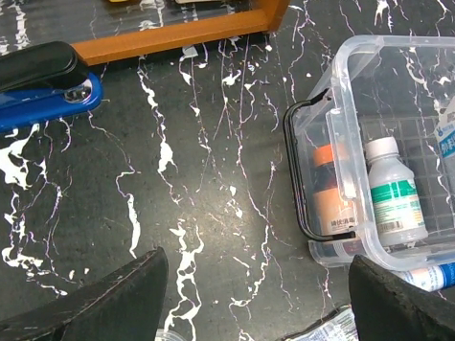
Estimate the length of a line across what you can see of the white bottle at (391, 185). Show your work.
True size ≈ 10.0 cm
Opposite edges: (381, 138), (404, 242)
Size in the image = √((404 - 381)² + (242 - 138)²) = 107 px
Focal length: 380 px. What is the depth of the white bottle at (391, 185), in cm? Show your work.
Depth = focal length · true size / size in the image = 380 · 10.0 / 107 = 35.5 cm
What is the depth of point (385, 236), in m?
0.35
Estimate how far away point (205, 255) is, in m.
0.33
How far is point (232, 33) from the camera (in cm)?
35.0
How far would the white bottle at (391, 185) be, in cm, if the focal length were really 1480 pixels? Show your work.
Depth = focal length · true size / size in the image = 1480 · 10.0 / 107 = 138.3 cm
